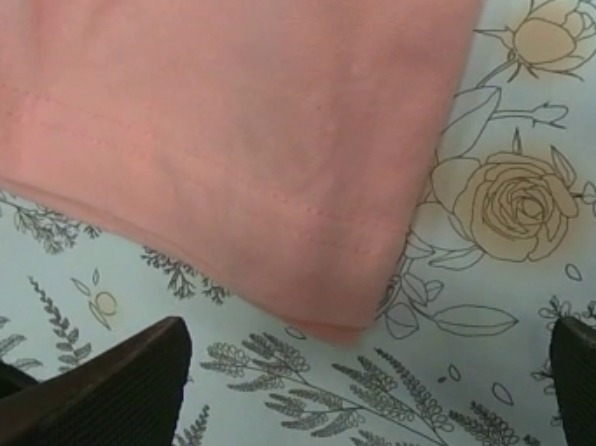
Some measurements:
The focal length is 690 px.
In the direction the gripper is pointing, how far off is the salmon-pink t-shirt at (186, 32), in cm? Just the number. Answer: 7.3
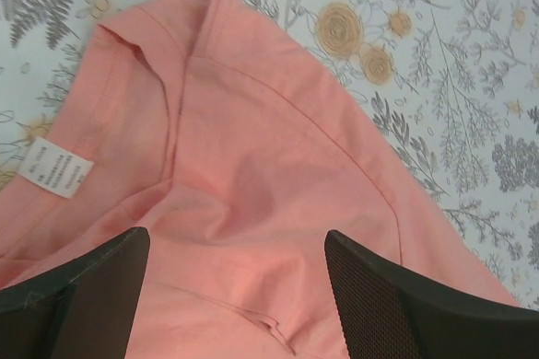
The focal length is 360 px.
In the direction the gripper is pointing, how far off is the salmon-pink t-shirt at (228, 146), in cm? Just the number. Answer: 9.8
